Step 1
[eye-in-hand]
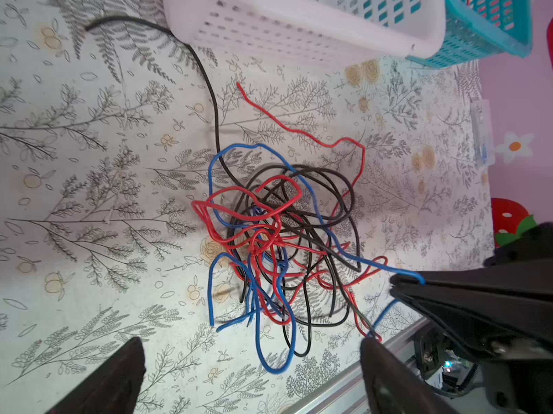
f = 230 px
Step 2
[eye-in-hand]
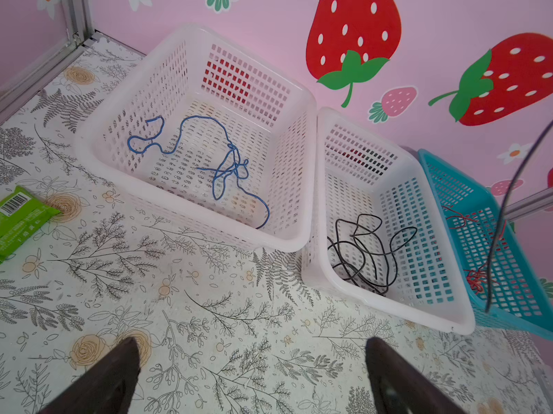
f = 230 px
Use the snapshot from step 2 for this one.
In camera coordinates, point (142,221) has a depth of 297 millimetres.
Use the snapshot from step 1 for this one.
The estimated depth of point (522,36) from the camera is 383 millimetres.
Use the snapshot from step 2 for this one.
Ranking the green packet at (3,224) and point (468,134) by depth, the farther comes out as point (468,134).
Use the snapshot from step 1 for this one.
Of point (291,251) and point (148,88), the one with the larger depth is point (291,251).
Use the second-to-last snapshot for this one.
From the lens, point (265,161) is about 247 millimetres away.
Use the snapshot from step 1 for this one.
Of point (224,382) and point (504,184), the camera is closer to point (224,382).
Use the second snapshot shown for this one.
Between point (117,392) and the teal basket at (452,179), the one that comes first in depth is point (117,392).
